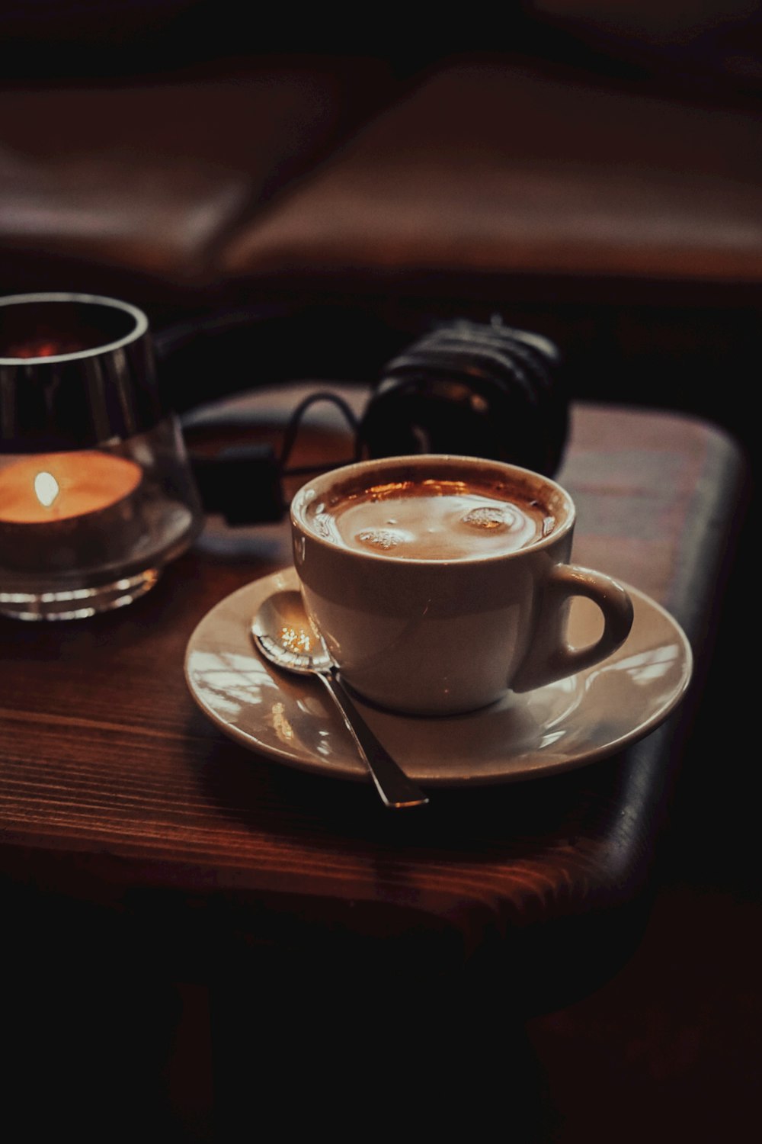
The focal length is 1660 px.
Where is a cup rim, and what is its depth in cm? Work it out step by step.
Pixel: (426, 457)
Endpoints: (292, 503), (574, 512)
Size in pixels = sqrt((574 - 292)^2 + (512 - 503)^2) = 282 px
Physical size ≈ 8.9 cm
Depth = focal length * physical size / size in pixels = 1660 * 8.9 / 282 = 52.4 cm
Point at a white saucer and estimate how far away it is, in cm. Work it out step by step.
Pixel: (442, 740)
Endpoints: (196, 699), (672, 706)
Size in pixels = sqrt((672 - 196)^2 + (706 - 699)^2) = 476 px
Physical size ≈ 14.3 cm
Depth = focal length * physical size / size in pixels = 1660 * 14.3 / 476 = 49.9 cm
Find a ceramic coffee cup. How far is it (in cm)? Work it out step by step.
Pixel: (444, 581)
Endpoints: (294, 533), (626, 633)
Size in pixels = sqrt((626 - 294)^2 + (633 - 533)^2) = 347 px
Physical size ≈ 10.4 cm
Depth = focal length * physical size / size in pixels = 1660 * 10.4 / 347 = 49.8 cm
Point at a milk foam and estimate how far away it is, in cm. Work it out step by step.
Pixel: (430, 522)
Endpoints: (313, 519), (551, 524)
Size in pixels = sqrt((551 - 313)^2 + (524 - 519)^2) = 238 px
Physical size ≈ 7.4 cm
Depth = focal length * physical size / size in pixels = 1660 * 7.4 / 238 = 51.6 cm
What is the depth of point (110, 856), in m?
0.473
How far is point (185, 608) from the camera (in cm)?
61.0
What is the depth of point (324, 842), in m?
0.472
